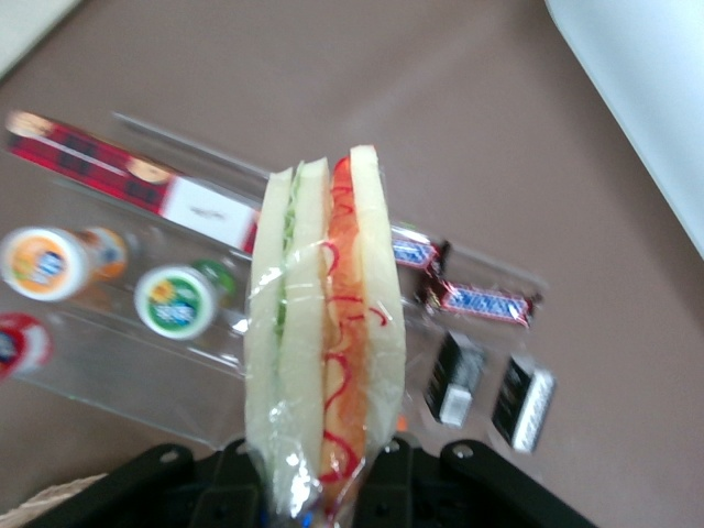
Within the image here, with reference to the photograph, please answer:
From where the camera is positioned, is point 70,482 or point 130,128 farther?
point 70,482

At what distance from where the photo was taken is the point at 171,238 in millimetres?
474

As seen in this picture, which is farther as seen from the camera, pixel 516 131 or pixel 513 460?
pixel 513 460

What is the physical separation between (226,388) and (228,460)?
432 millimetres

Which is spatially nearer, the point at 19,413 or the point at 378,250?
the point at 378,250

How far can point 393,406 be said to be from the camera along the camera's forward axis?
0.114 m

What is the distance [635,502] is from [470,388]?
38.5 centimetres

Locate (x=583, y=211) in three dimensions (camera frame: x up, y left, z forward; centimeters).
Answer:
(6.4, -27.5, 51.2)

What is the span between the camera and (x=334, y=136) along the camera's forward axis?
1.591 ft

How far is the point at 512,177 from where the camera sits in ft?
1.647

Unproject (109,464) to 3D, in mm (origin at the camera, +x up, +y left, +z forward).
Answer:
(-245, 302, 512)

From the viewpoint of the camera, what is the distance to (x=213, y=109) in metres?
0.474

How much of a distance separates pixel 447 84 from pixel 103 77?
0.384 m

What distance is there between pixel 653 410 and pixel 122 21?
2.601ft

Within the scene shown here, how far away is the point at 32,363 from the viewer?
0.330 metres

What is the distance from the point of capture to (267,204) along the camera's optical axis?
0.146 meters

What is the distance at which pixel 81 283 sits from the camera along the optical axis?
33.2 cm
